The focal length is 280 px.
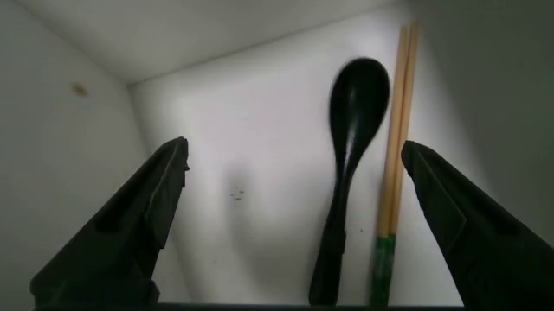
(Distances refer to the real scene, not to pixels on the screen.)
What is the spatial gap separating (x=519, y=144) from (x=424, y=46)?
122mm

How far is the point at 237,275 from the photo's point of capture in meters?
0.225

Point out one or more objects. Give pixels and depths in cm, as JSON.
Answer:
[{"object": "black spoon", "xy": [351, 164], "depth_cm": 22.7}]

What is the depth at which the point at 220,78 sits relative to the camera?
24.2cm

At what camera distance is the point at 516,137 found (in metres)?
0.249

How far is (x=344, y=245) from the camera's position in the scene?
22.1 cm

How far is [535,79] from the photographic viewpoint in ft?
0.837

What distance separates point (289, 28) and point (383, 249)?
196 mm

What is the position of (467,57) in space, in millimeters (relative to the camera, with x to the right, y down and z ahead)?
(178, -91, 260)

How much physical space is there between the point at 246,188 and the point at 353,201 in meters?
0.090

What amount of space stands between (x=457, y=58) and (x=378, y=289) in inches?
8.62

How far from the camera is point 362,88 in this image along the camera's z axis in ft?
0.727

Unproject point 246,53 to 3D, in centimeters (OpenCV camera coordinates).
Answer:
(-2.5, -8.8, 24.4)

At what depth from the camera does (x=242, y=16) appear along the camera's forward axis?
7.94 inches

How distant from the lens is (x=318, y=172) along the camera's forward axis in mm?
235
